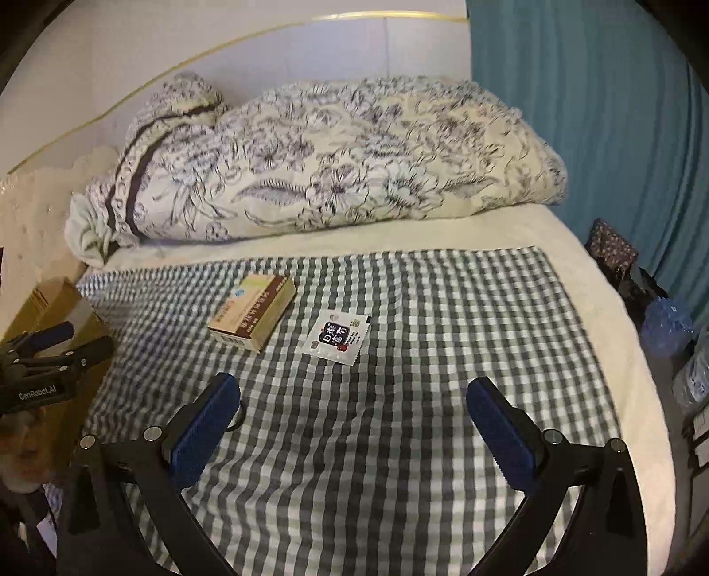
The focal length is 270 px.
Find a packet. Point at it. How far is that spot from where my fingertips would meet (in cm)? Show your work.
Where the fingertips would meet: pixel (356, 373), depth ≈ 12.9 cm
Packet: pixel (337, 337), depth ≈ 30.1 cm
Forward = object depth − fingertip depth = 30.1 − 12.9 = 17.2 cm
Right of the fingertips ≈ -2.0 cm
Down from the fingertips ≈ 0.8 cm
Straight-line distance = √(forward² + right² + down²) = √(17.2² + (-2.0)² + 0.8²) = 17.3 cm
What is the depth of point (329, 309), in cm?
33.5
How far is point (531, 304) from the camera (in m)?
0.30
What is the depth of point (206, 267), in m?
0.43
